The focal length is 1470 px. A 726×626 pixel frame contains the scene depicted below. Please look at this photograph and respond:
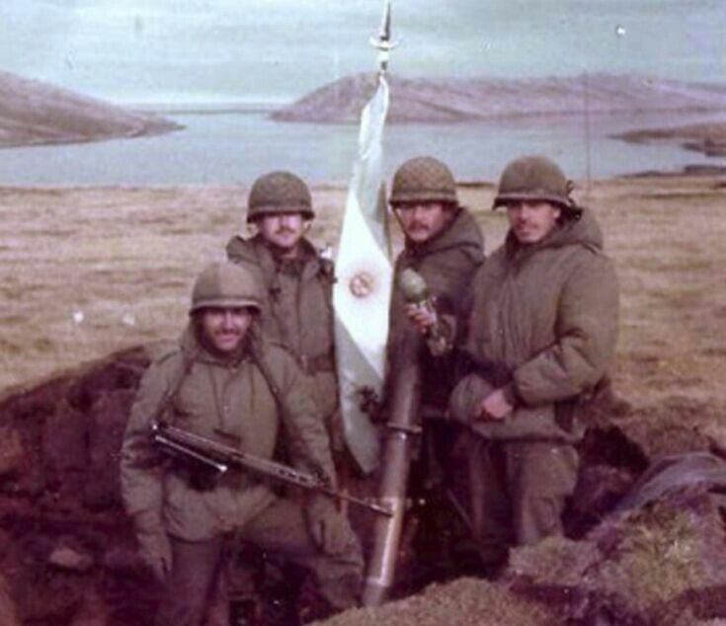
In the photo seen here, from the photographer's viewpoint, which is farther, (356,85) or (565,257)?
(356,85)

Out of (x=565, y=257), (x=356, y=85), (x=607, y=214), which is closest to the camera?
(x=565, y=257)

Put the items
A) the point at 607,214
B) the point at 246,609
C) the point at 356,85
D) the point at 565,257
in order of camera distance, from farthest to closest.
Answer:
the point at 607,214
the point at 356,85
the point at 246,609
the point at 565,257

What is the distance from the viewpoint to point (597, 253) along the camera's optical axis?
21.5 feet

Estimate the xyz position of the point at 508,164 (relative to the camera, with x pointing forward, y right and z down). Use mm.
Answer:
(6727, 664, -680)

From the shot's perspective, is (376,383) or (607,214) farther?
(607,214)

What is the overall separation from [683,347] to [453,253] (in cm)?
401

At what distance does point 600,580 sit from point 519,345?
202 cm

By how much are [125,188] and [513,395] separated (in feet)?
18.3

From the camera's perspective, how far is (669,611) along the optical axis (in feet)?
14.8

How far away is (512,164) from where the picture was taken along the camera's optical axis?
21.9 feet

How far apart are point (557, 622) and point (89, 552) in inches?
190

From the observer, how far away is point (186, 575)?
22.5 feet

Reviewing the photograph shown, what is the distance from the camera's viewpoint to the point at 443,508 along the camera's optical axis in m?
7.95

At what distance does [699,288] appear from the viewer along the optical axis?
1143 centimetres

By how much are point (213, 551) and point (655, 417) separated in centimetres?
286

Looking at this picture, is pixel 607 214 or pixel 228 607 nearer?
pixel 228 607

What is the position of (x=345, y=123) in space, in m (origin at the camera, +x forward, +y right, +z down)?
(9.55, -0.12, -1.23)

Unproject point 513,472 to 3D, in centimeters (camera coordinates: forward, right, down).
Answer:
(670, 68, 73)

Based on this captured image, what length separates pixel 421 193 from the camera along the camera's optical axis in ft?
23.5

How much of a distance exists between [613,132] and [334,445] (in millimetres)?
4267

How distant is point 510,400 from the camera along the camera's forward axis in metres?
6.54

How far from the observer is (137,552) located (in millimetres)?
8734
